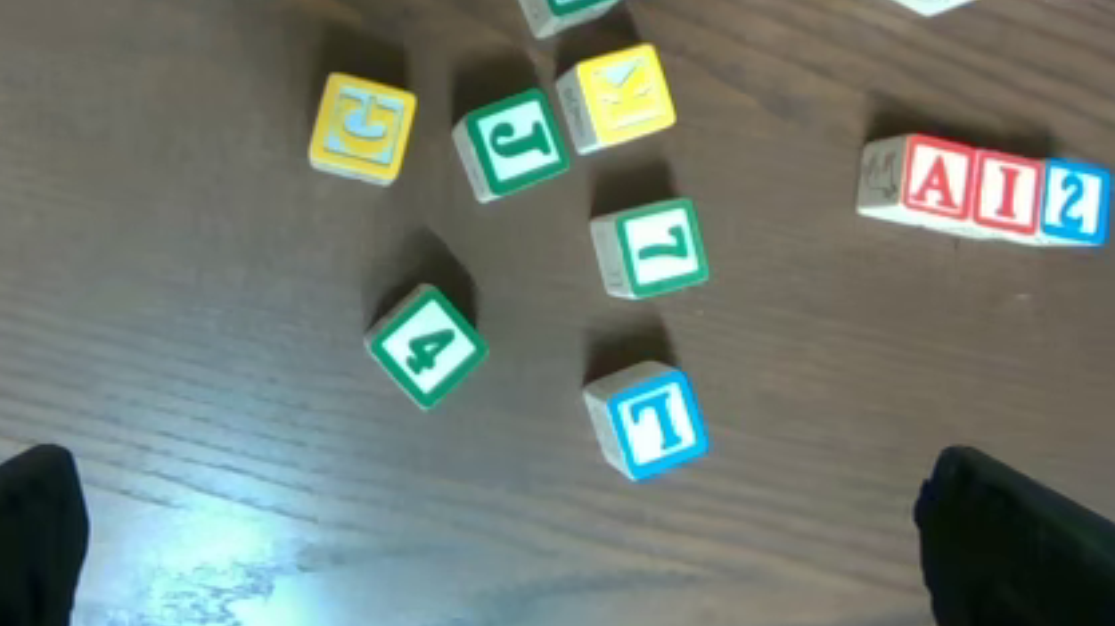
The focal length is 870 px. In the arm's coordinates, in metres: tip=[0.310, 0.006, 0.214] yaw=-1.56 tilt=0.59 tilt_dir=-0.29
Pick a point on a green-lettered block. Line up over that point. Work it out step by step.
Green-lettered block: at (426, 349)
Going straight down, the gripper lands at: (376, 354)
Error right in the image ≈ 0.016 m
Error up in the image ≈ 0.003 m
Image right, in the arm's axes = (cos(yaw), sin(yaw)) = (cos(-1.56), sin(-1.56)) = (0.011, -1.000)
Image up, in the arm's axes = (-sin(yaw), cos(yaw)) = (1.000, 0.011)
Move = error right × image right + error up × image up = 0.016 × (0.011, -1.000) + 0.003 × (1.000, 0.011) = (0.003, -0.016) m
New position = tip + move = (0.310, 0.006) + (0.003, -0.016) = (0.313, -0.010) m
Length of the move = √(0.003² + (-0.016)²) = 0.016 m
Lined up to begin with (within 0.02 m)? 0.016 < 0.02, so yes
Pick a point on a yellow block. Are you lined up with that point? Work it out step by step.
Yellow block: at (367, 111)
Going straight down, the gripper lands at: (376, 354)
Error right in the image ≈ -0.005 m
Error up in the image ≈ 0.080 m
Image right, in the arm's axes = (cos(yaw), sin(yaw)) = (cos(-1.56), sin(-1.56)) = (0.011, -1.000)
Image up, in the arm's axes = (-sin(yaw), cos(yaw)) = (1.000, 0.011)
Move = error right × image right + error up × image up = -0.005 × (0.011, -1.000) + 0.080 × (1.000, 0.011) = (0.080, 0.006) m
New position = tip + move = (0.310, 0.006) + (0.080, 0.006) = (0.390, 0.012) m
Length of the move = √(0.080² + 0.006²) = 0.080 m
Lined up (within 0.02 m)? 0.080 ≥ 0.02, so no
